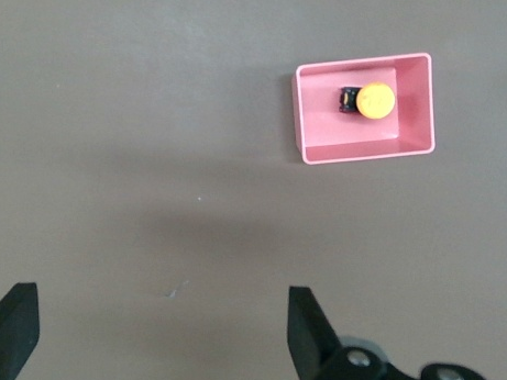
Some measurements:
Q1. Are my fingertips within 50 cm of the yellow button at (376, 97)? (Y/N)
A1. Y

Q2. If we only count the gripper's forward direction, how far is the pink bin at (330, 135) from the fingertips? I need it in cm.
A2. It's 37.2 cm.

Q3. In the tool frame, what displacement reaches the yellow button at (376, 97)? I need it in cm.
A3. It's 20.5 cm right, 7.4 cm up and 29.1 cm forward.

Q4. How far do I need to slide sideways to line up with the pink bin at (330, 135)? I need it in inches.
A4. Close to 7.2 in right.

